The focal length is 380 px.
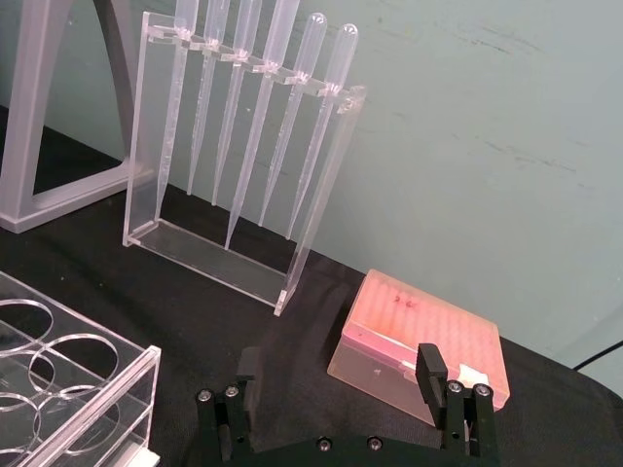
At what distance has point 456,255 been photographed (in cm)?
71.0

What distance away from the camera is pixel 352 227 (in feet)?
2.458

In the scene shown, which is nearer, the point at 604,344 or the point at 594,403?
the point at 594,403

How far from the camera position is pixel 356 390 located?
28.1 cm

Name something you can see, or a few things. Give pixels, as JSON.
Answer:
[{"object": "pink tip box", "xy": [420, 341]}]

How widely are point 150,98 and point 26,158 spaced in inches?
4.20

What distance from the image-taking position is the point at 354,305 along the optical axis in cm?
28.4

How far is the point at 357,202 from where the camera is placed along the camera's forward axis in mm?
724

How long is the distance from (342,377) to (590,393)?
264 millimetres

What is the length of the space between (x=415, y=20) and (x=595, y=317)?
603 mm

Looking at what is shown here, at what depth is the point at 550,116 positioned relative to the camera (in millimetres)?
569

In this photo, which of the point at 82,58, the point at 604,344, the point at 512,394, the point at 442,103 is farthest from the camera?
the point at 82,58

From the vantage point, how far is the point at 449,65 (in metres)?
0.582

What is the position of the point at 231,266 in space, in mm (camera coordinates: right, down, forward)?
(-73, 29, 355)

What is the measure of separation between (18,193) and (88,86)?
0.660 m

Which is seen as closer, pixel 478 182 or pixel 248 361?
pixel 248 361

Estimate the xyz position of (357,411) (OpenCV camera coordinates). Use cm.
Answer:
(3.3, 12.4, 26.7)

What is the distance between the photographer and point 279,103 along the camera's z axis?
70.1 cm
